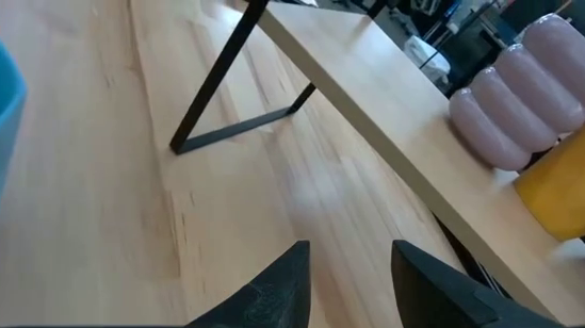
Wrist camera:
Does reaching the blue mug at (3,81) mean moving the hand left or right?
Left.
Tell me how to nudge the arm so it's aiming right at the pale wooden board at (332,42).
0.3 cm left, 7.1 cm up.
How far forward is the blue mug at (3,81), measured from the fingertips along where the gripper points?
5.8 cm.
In the end effector's frame, where vertically is the blue mug at (3,81) compared with the gripper's line of pointing?
4.9 cm up.
If the hand keeps moving straight where it points, how far until the fingertips are level with the pale wooden board at (332,42)?
17.7 cm.
